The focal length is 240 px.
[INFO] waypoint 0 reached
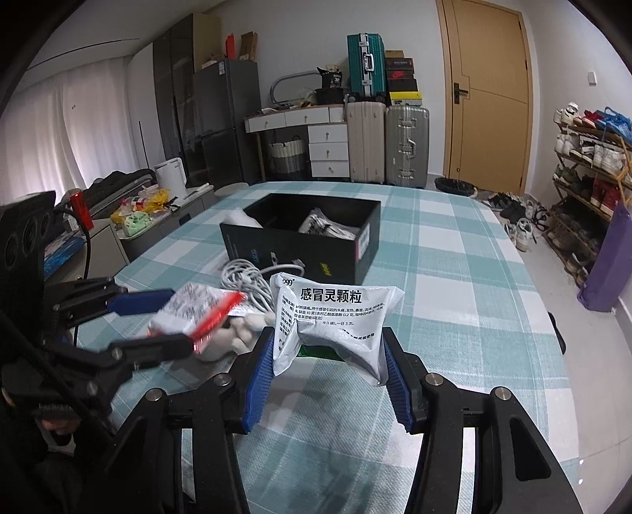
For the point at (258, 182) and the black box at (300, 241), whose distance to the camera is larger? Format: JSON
{"value": "point at (258, 182)"}
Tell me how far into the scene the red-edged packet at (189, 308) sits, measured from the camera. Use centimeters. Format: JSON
{"value_cm": 14.1}
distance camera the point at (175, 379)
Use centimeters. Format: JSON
{"value_cm": 18.2}
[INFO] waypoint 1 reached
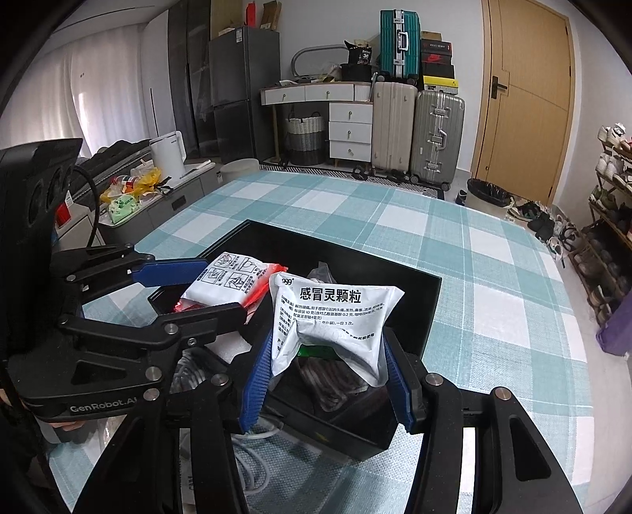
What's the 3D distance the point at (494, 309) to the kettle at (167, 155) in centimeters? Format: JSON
{"value_cm": 117.9}
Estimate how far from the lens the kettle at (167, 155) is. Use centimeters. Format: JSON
{"value_cm": 78.3}
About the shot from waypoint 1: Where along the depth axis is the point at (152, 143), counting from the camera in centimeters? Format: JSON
{"value_cm": 72.1}
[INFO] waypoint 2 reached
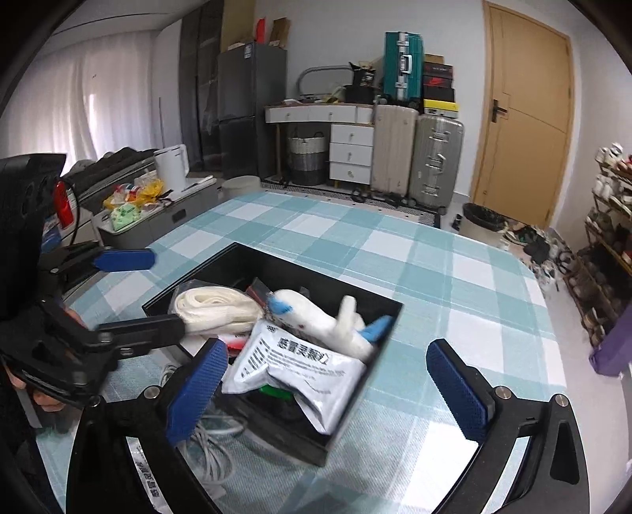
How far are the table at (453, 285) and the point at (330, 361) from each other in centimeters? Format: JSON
{"value_cm": 24.1}
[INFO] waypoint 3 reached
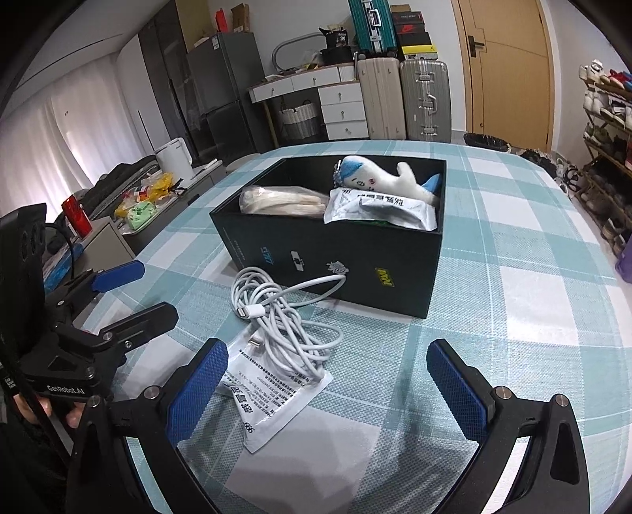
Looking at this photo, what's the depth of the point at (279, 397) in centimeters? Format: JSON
{"value_cm": 13.6}
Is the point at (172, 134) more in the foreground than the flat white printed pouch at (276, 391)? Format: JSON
{"value": false}
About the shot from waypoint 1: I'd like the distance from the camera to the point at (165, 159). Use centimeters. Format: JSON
{"value_cm": 78.6}
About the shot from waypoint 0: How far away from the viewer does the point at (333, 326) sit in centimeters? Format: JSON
{"value_cm": 11.7}
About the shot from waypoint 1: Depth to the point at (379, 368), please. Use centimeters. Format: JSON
{"value_cm": 9.9}
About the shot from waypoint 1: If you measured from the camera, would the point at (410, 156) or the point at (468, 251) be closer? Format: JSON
{"value": "point at (468, 251)"}
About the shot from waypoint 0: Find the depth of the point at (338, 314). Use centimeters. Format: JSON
{"value_cm": 12.6}
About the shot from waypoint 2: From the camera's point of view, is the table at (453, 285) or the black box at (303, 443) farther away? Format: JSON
{"value": "table"}
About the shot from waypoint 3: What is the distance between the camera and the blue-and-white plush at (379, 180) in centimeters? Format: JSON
{"value_cm": 17.6}
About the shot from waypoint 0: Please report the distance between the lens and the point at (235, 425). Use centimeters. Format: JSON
{"value_cm": 6.1}
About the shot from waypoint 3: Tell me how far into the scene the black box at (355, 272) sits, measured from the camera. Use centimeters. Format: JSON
{"value_cm": 15.8}
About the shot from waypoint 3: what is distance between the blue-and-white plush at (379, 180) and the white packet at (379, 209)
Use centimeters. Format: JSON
{"value_cm": 4.7}
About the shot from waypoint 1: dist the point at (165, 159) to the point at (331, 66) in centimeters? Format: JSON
{"value_cm": 143.4}
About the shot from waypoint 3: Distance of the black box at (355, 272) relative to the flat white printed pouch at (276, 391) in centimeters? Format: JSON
{"value_cm": 9.3}
